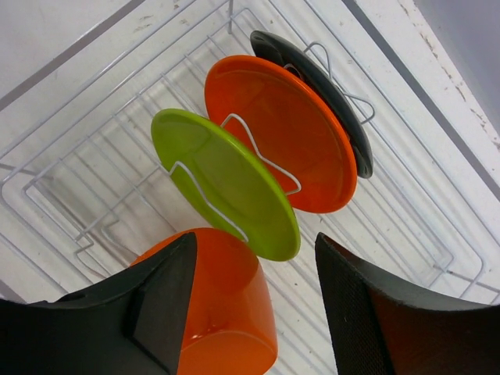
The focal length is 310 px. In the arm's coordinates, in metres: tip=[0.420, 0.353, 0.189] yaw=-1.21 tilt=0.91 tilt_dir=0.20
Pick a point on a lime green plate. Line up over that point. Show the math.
Lime green plate: pixel (233, 179)
Going straight down, the gripper lands at: (229, 217)
Offset right in the picture ≈ -0.001 m
Offset up in the picture ≈ 0.028 m
Picture right, in the arm's axes = (cos(yaw), sin(yaw)) = (cos(-1.21), sin(-1.21)) = (0.353, -0.936)
Picture up, in the arm's axes = (-sin(yaw), cos(yaw)) = (0.936, 0.353)
Move = offset right × picture right + offset up × picture up = -0.001 × (0.353, -0.936) + 0.028 × (0.936, 0.353) = (0.026, 0.011) m
New position = tip + move = (0.420, 0.353) + (0.026, 0.011) = (0.446, 0.364) m
Length of the move = √(0.026² + 0.011²) = 0.028 m
Already lined up (within 0.02 m)? 0.028 ≥ 0.02, so no
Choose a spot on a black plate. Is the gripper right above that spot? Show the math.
Black plate: pixel (269, 47)
Going straight down, the gripper lands at: (229, 217)
Offset right in the picture ≈ 0.023 m
Offset up in the picture ≈ 0.120 m
Picture right, in the arm's axes = (cos(yaw), sin(yaw)) = (cos(-1.21), sin(-1.21)) = (0.353, -0.936)
Picture up, in the arm's axes = (-sin(yaw), cos(yaw)) = (0.936, 0.353)
Move = offset right × picture right + offset up × picture up = 0.023 × (0.353, -0.936) + 0.120 × (0.936, 0.353) = (0.120, 0.021) m
New position = tip + move = (0.420, 0.353) + (0.120, 0.021) = (0.540, 0.374) m
Length of the move = √(0.120² + 0.021²) = 0.122 m
Lined up (within 0.02 m)? 0.122 ≥ 0.02, so no
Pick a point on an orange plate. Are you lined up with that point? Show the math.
Orange plate: pixel (298, 133)
Going straight down, the gripper lands at: (229, 217)
Offset right in the picture ≈ 0.047 m
Offset up in the picture ≈ 0.063 m
Picture right, in the arm's axes = (cos(yaw), sin(yaw)) = (cos(-1.21), sin(-1.21)) = (0.353, -0.936)
Picture up, in the arm's axes = (-sin(yaw), cos(yaw)) = (0.936, 0.353)
Move = offset right × picture right + offset up × picture up = 0.047 × (0.353, -0.936) + 0.063 × (0.936, 0.353) = (0.076, -0.022) m
New position = tip + move = (0.420, 0.353) + (0.076, -0.022) = (0.496, 0.331) m
Length of the move = √(0.076² + (-0.022)²) = 0.079 m
Lined up (within 0.02 m)? 0.079 ≥ 0.02, so no
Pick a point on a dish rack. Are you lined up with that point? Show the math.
Dish rack: pixel (89, 198)
Going straight down, the gripper lands at: (229, 217)
Offset right in the picture ≈ -0.126 m
Offset up in the picture ≈ 0.013 m
Picture right, in the arm's axes = (cos(yaw), sin(yaw)) = (cos(-1.21), sin(-1.21)) = (0.353, -0.936)
Picture up, in the arm's axes = (-sin(yaw), cos(yaw)) = (0.936, 0.353)
Move = offset right × picture right + offset up × picture up = -0.126 × (0.353, -0.936) + 0.013 × (0.936, 0.353) = (-0.032, 0.123) m
New position = tip + move = (0.420, 0.353) + (-0.032, 0.123) = (0.388, 0.476) m
Length of the move = √((-0.032)² + 0.123²) = 0.127 m
Lined up (within 0.02 m)? 0.127 ≥ 0.02, so no
